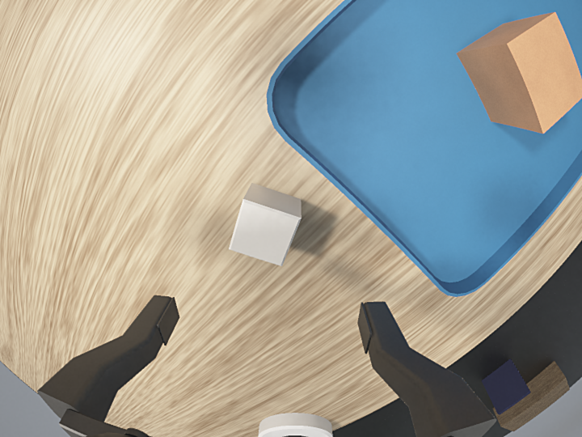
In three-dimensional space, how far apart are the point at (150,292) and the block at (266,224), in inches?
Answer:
5.1 inches
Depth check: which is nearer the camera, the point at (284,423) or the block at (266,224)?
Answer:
the block at (266,224)
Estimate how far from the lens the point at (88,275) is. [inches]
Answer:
8.0 inches
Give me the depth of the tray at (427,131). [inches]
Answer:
5.9 inches
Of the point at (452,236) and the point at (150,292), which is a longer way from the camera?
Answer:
the point at (150,292)
